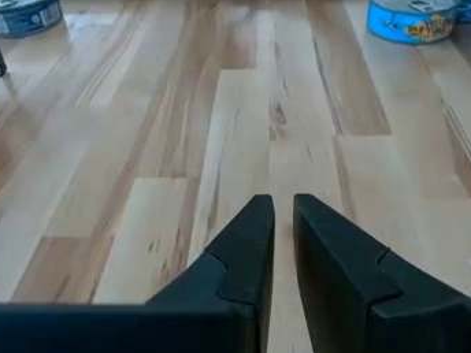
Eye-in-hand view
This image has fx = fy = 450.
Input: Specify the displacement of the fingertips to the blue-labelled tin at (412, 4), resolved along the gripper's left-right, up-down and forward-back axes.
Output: Relative to the jaws and in their own frame, the blue-labelled tin at (412, 4) is 14.6 centimetres to the right, 3.3 centimetres up and 34.2 centimetres forward.
